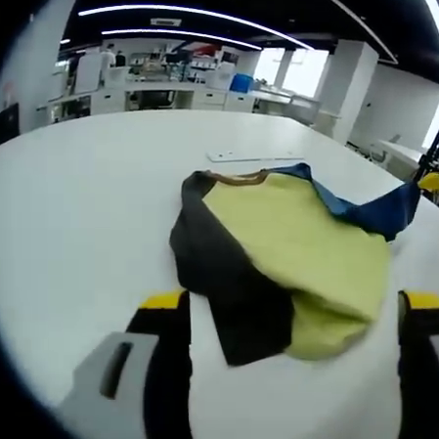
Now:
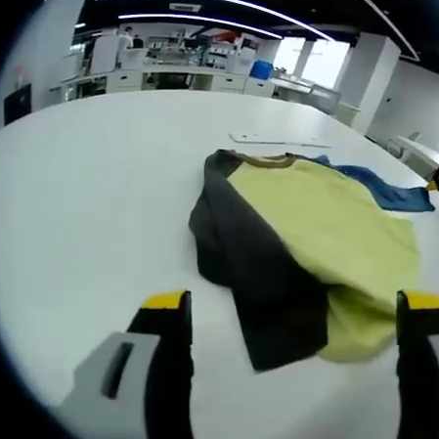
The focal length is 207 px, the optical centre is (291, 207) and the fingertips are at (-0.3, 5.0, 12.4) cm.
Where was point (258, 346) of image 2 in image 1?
[230, 344]
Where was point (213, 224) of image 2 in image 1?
[190, 241]
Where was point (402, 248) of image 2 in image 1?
[371, 255]
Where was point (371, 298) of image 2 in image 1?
[328, 301]
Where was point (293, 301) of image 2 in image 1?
[260, 305]
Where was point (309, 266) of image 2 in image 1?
[272, 274]
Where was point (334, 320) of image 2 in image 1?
[298, 321]
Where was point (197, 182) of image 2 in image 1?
[176, 202]
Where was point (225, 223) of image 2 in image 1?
[200, 240]
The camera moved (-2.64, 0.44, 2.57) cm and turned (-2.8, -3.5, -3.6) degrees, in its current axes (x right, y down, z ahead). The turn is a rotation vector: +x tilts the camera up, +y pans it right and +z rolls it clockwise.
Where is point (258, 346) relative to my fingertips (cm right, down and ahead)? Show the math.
Match in image 1: (230, 344)
Lens distortion: too large to triangulate
Estimated depth ≈ 13.1 cm
Right of the camera ≈ -2.5 cm
Down from the camera ≈ 10.7 cm
From the fingertips = (right, down, depth) − fingertips = (-2.5, 10.7, 13.1) − (-0.3, 5.0, 12.4) = (-2.2, 5.7, 0.7) cm
Between the fingers? no
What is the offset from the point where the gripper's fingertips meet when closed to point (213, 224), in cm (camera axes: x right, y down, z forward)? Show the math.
Match in image 1: (190, 241)
Lens distortion: too large to triangulate
Estimated depth ≈ 18.5 cm
Right of the camera ≈ -7.4 cm
Down from the camera ≈ 1.6 cm
From the fingertips = (right, down, depth) − fingertips = (-7.4, 1.6, 18.5) − (-0.3, 5.0, 12.4) = (-7.1, -3.4, 6.1) cm
Between the fingers? no
